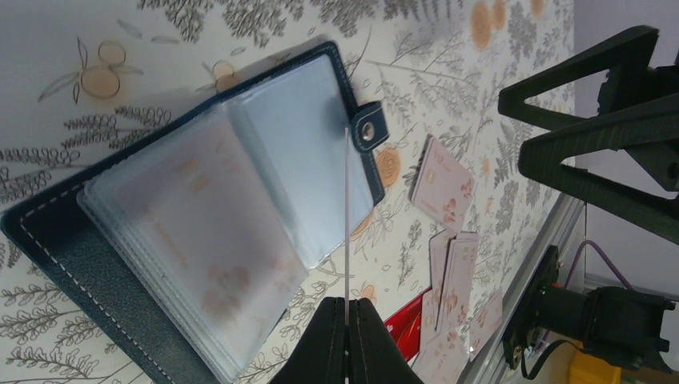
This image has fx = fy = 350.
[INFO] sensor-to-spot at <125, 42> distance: 12.3 cm.
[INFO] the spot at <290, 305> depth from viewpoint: 19.2 cm.
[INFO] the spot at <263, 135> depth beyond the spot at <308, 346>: 9.1 cm.
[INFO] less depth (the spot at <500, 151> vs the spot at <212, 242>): The spot at <212, 242>.
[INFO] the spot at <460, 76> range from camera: 29.1 cm.
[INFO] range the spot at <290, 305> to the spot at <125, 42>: 14.5 cm.
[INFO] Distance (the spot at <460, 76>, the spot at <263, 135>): 20.4 cm.
